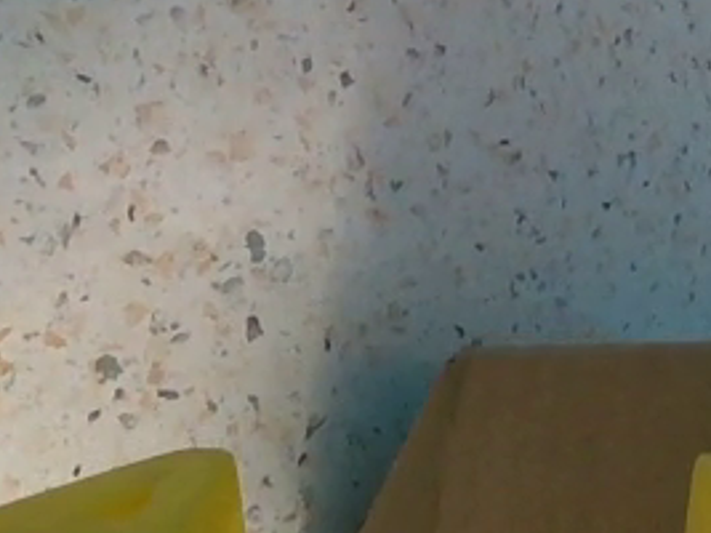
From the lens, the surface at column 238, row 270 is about 0.153 m away.
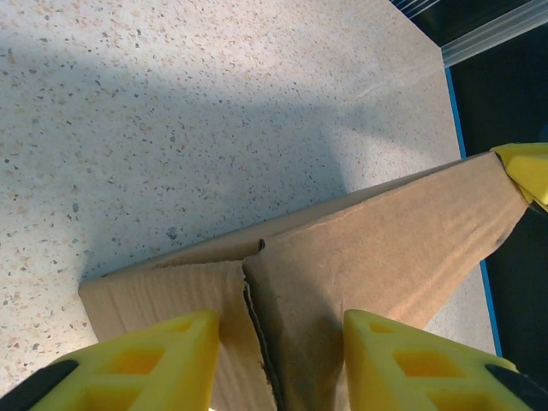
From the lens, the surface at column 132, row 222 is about 0.221 m away.
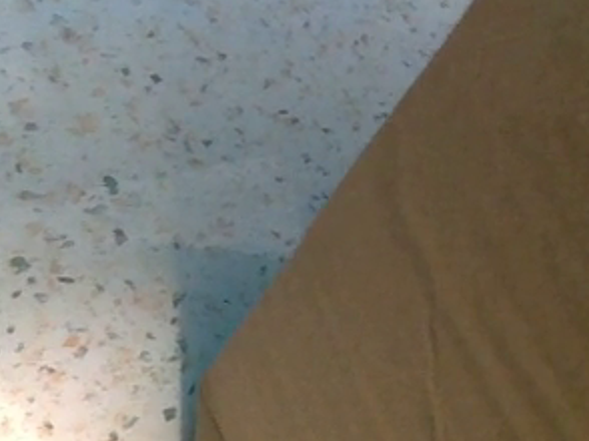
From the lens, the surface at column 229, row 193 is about 0.194 m away.
